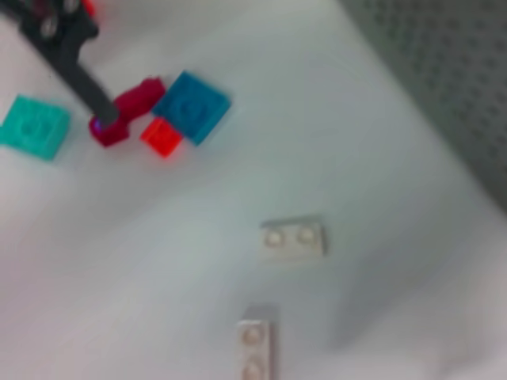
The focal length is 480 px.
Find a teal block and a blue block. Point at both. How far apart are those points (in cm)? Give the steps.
Teal block: at (36, 126), depth ≈ 27.3 cm
Blue block: at (192, 106), depth ≈ 26.5 cm
Offset across the image ≈ 9.0 cm
Depth offset = 27.3 - 26.5 = 0.8 cm
Straight-line distance = √(offset across the image² + depth offset²) = √(9.0² + 0.8²) = 9.0 cm
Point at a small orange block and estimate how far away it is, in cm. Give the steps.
Position in the image: (161, 136)
Edges: (148, 126), (175, 148)
Apparent size = √((175 - 148)² + (148 - 126)²) = 35 px
Physical size ≈ 1.9 cm
Depth = focal length × physical size / apparent size = 480 × 1.9 / 35 = 26.1 cm
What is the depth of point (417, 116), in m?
0.255
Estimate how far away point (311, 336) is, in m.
0.230
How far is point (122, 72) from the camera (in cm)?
29.0
